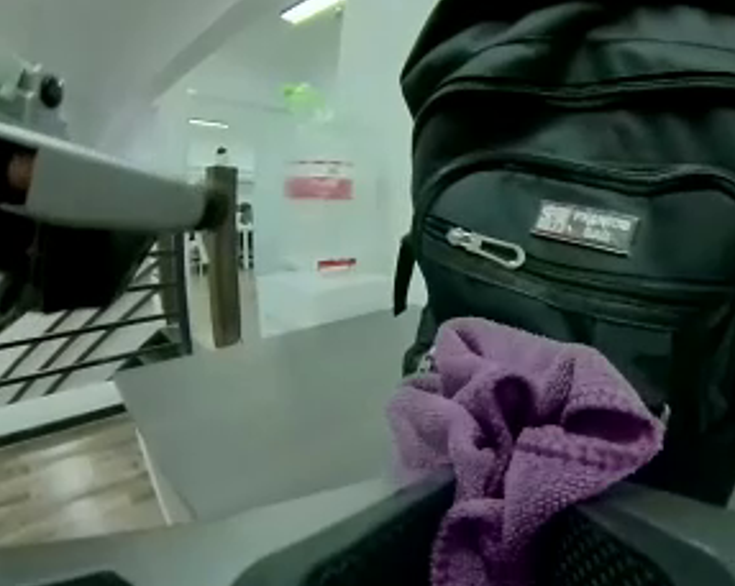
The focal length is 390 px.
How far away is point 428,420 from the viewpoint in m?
0.112

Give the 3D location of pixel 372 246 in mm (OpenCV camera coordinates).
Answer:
(12, -135, 1145)

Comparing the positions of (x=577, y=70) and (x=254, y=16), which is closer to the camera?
(x=577, y=70)

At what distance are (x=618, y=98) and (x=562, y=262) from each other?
10.6 centimetres

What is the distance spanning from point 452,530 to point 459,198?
189mm

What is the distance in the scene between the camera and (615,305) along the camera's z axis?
0.528 ft

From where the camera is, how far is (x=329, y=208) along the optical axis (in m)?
1.033

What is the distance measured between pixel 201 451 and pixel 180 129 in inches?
174.98

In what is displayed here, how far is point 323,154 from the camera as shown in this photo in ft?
3.272

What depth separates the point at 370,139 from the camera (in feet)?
3.552

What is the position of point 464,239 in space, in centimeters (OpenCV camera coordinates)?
(5.7, -3.2, 22.3)

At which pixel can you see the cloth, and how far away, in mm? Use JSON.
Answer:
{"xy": [498, 530], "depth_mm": 81}

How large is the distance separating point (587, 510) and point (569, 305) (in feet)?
0.440

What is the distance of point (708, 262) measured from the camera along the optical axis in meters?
0.126

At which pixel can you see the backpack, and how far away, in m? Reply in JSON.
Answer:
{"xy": [626, 172], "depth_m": 0.172}

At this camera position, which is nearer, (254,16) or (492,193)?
(492,193)

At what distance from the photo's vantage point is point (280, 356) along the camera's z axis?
2.583ft

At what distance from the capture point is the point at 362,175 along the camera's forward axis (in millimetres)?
1066

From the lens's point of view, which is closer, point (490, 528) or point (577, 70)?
point (490, 528)
